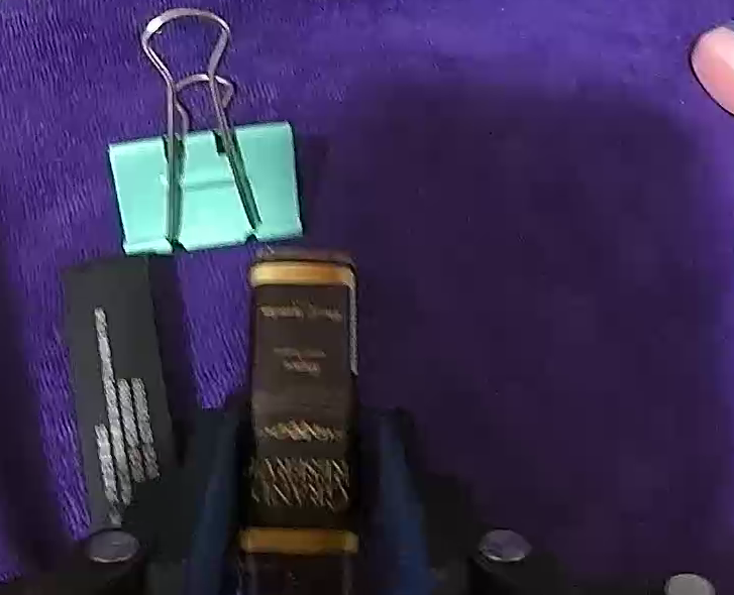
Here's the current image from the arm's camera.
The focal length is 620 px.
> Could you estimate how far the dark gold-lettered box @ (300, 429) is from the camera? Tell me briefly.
Approximately 11.8 cm.
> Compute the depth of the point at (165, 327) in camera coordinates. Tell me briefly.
Roughly 12.7 cm.
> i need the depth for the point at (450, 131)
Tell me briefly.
16.2 cm from the camera.
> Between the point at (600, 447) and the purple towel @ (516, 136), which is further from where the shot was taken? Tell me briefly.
The more distant is the purple towel @ (516, 136).
